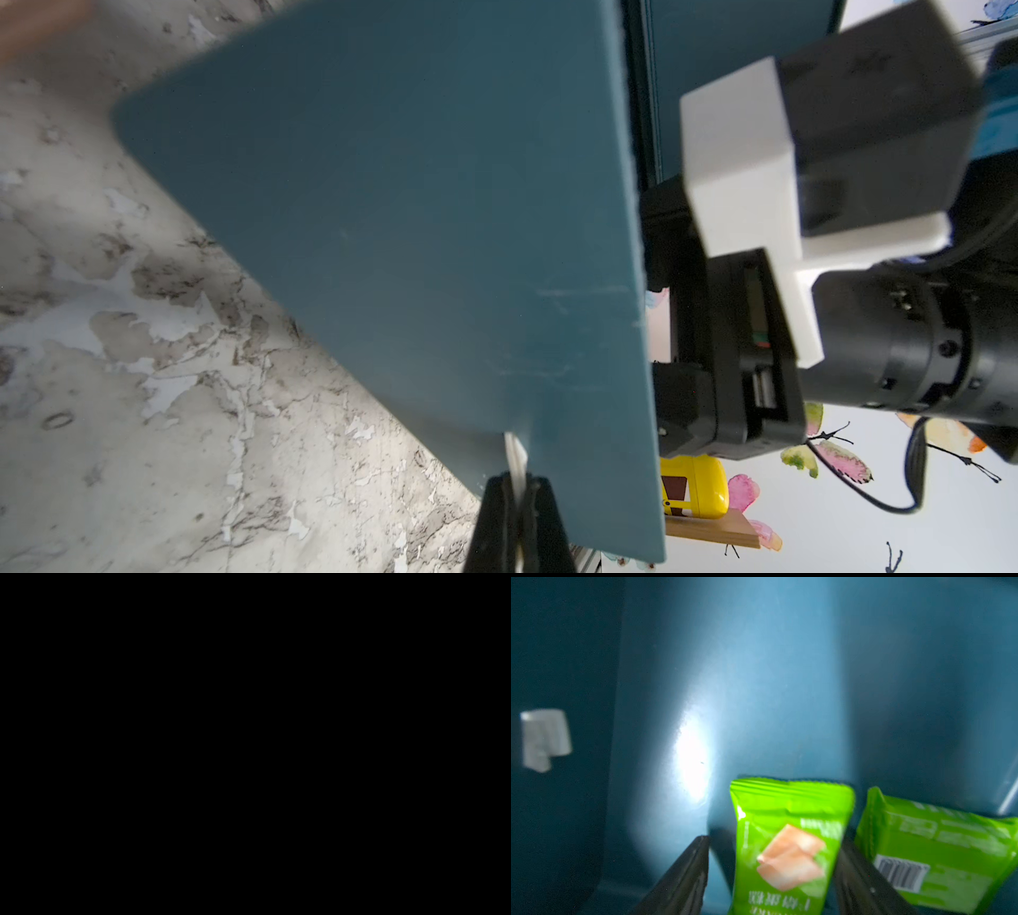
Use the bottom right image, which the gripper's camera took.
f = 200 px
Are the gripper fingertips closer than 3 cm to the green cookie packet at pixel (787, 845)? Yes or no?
yes
